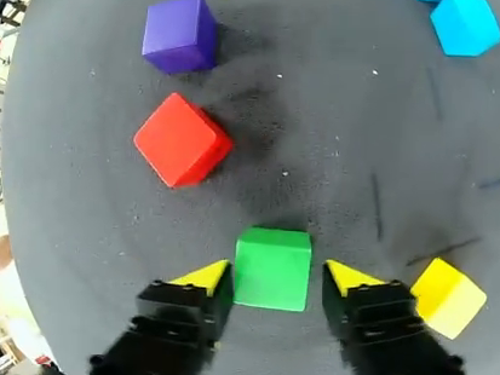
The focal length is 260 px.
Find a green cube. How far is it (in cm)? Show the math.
Pixel: (271, 273)
Endpoints: (235, 265), (309, 272)
Apparent size = sqrt((309 - 235)^2 + (272 - 265)^2) = 74 px
True size ≈ 2.9 cm
Depth = focal length * true size / apparent size = 260 * 2.9 / 74 = 10.2 cm
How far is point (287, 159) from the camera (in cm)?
12.6
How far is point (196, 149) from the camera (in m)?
0.097
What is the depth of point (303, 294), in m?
0.094
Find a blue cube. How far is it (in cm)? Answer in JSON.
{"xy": [465, 23], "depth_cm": 9.2}
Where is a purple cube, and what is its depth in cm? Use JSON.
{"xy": [179, 34], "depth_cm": 9.7}
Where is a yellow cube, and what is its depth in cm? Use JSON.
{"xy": [452, 300], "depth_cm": 9.1}
